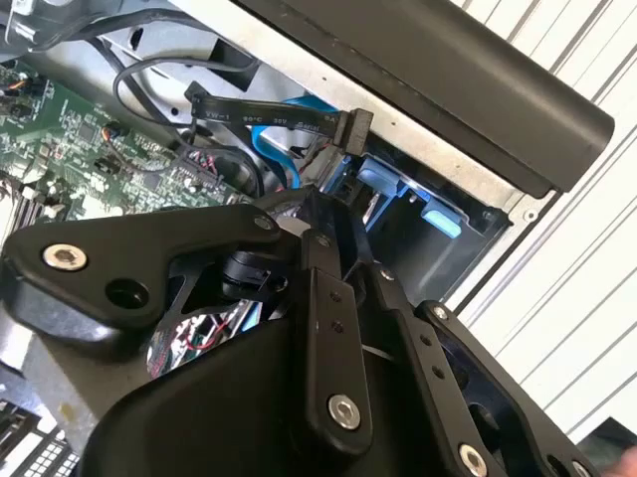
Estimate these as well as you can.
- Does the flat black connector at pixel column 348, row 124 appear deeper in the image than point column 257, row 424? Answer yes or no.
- yes
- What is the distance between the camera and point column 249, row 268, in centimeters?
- about 10.6cm
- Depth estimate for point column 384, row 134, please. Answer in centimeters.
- about 13.9cm
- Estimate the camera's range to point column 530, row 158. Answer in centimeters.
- about 13.7cm
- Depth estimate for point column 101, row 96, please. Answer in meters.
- about 0.301m
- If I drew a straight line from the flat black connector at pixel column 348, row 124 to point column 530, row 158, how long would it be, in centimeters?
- about 6.7cm
